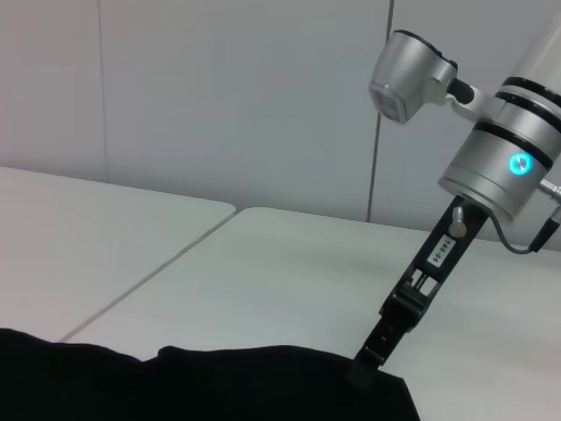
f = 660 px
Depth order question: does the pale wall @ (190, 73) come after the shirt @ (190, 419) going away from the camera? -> Yes
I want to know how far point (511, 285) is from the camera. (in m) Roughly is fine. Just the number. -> 0.67
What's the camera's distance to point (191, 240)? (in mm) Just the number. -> 741
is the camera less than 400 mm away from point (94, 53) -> No
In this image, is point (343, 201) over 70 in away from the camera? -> No
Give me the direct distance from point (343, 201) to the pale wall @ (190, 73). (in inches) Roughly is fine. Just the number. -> 10
